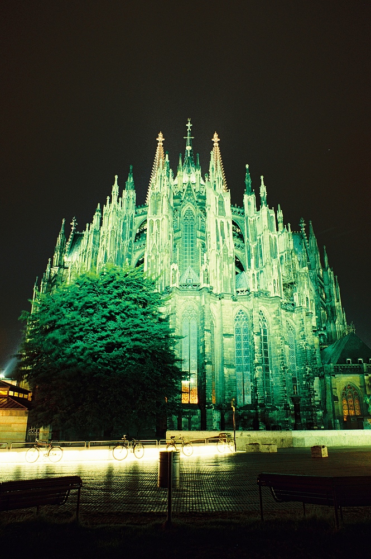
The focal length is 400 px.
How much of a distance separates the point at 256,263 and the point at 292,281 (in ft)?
20.1

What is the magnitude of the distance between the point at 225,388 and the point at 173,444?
22.1m

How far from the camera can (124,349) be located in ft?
76.3

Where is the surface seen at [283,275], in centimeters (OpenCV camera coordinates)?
(1155, -43, 4747)

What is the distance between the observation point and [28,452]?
14.8m

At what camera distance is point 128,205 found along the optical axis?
4647 centimetres

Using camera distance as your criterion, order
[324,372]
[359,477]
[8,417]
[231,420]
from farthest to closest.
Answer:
1. [324,372]
2. [231,420]
3. [8,417]
4. [359,477]

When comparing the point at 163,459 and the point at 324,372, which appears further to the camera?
the point at 324,372

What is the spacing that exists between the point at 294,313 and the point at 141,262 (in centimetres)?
1810

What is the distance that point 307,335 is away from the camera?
41500mm

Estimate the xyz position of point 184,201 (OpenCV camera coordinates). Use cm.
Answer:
(-13, -886, 4594)

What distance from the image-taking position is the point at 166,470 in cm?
823

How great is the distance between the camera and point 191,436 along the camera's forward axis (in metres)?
24.9

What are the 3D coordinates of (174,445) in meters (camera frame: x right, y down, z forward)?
(-0.42, 6.17, 15.04)

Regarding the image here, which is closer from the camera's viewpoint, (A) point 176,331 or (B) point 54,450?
(B) point 54,450

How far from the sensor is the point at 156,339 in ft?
82.0

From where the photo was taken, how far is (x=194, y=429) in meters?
34.3

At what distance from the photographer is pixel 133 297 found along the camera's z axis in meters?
25.3

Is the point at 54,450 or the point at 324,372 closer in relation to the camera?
the point at 54,450

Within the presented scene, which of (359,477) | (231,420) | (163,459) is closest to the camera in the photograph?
(359,477)

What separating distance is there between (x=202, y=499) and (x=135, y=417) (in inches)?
603

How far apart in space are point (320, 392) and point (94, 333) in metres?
28.1

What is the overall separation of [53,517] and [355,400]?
40.7m
